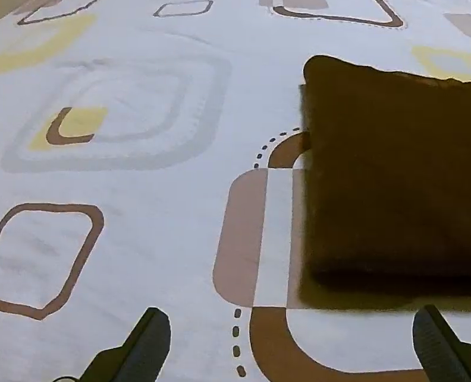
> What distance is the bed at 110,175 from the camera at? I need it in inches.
11.5 inches
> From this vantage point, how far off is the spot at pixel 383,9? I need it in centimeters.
60.3 centimeters
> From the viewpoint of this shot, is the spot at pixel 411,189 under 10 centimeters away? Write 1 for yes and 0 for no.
0
